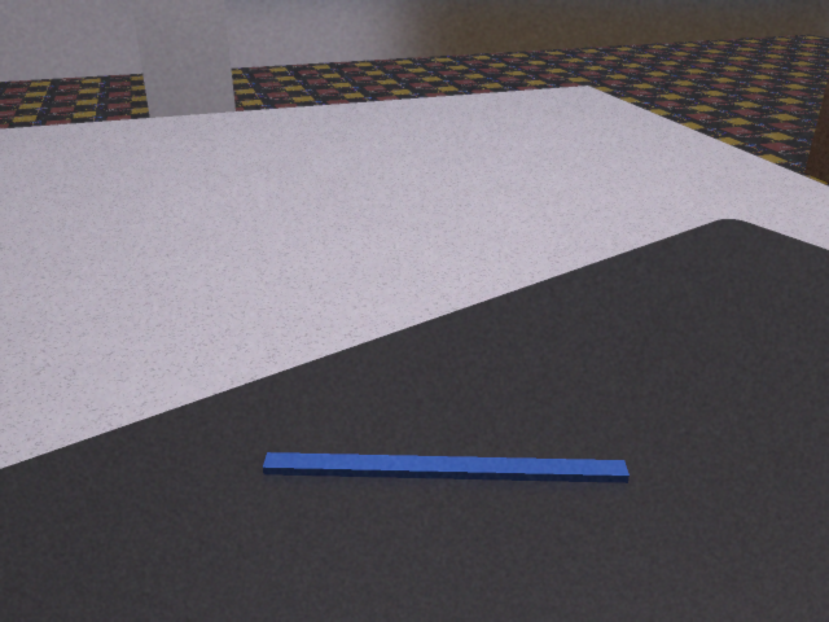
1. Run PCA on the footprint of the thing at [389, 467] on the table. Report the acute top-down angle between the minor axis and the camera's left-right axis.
88 degrees
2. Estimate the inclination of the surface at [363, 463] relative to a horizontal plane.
2 degrees
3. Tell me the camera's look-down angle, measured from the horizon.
28 degrees
